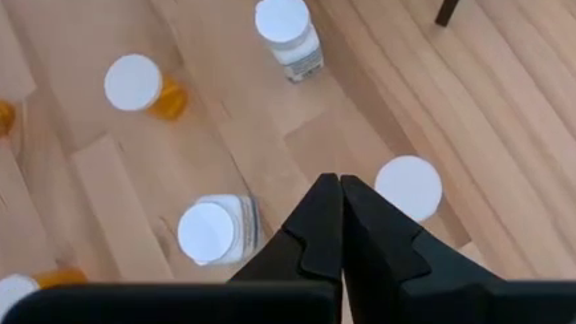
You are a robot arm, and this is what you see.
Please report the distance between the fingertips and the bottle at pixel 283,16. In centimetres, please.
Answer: Approx. 22.0cm.
